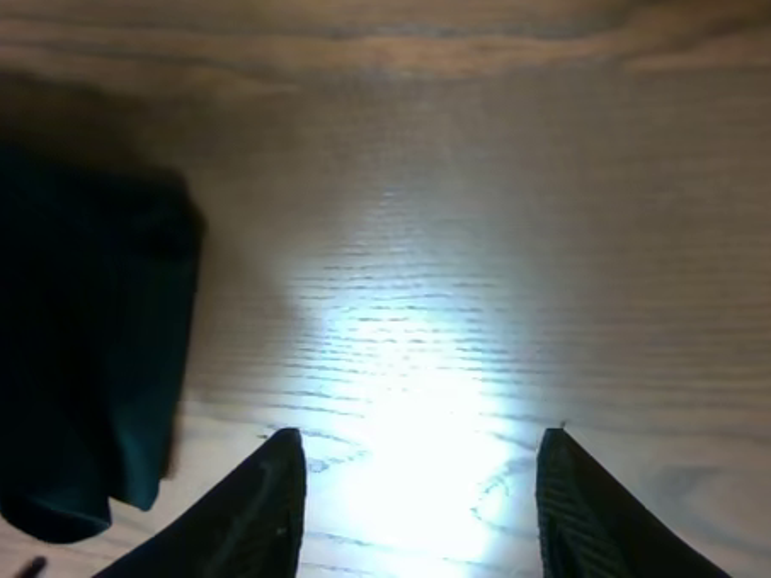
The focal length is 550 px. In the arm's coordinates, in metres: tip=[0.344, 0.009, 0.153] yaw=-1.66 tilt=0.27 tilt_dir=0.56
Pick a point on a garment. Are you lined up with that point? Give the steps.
Garment: at (43, 252)
Going straight down, the gripper lands at: (482, 269)
Gap right in the picture ~ -0.194 m
Gap up in the picture ~ 0.008 m
Picture right, in the arm's axes = (cos(yaw), sin(yaw)) = (cos(-1.66), sin(-1.66)) = (-0.089, -0.996)
Picture up, in the arm's axes = (-sin(yaw), cos(yaw)) = (0.996, -0.089)
Move = gap right * picture right + gap up * picture up = -0.194 * (-0.089, -0.996) + 0.008 * (0.996, -0.089) = (0.025, 0.193) m
Target = tip + move = (0.344, 0.009) + (0.025, 0.193) = (0.369, 0.202) m
Length of the move = sqrt(0.025**2 + 0.193**2) = 0.195 m
Lined up (within 0.02 m)? 0.195 >= 0.02, so no
